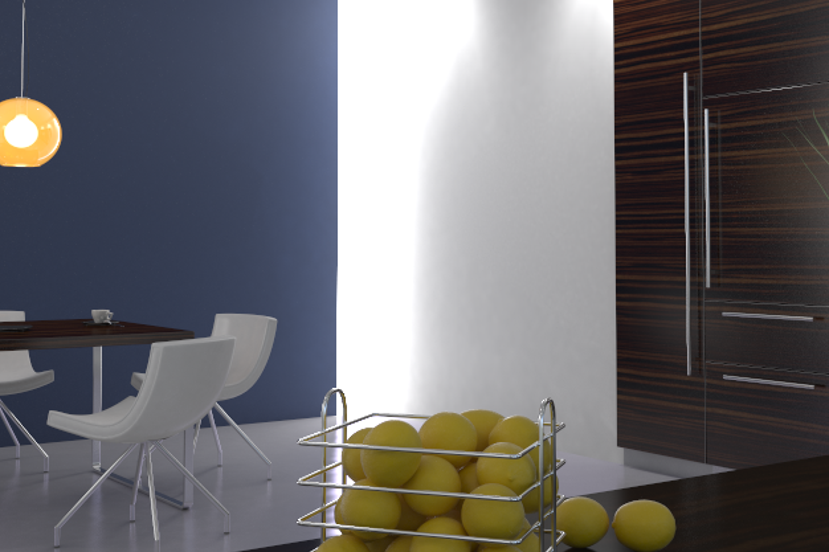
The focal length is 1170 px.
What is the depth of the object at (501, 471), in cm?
102.4
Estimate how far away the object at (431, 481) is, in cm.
102.8
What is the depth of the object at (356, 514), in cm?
107.7
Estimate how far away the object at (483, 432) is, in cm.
111.7
